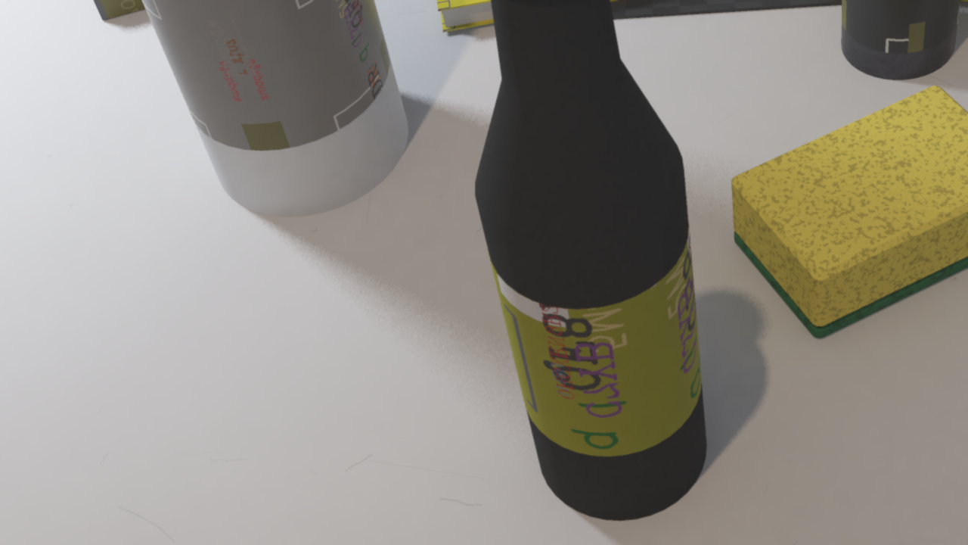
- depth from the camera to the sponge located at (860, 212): 52.0 centimeters.
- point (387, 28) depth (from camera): 69.1 centimeters.
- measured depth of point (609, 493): 48.3 centimeters.
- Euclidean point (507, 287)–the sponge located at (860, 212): 16.5 centimeters.
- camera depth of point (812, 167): 53.8 centimeters.
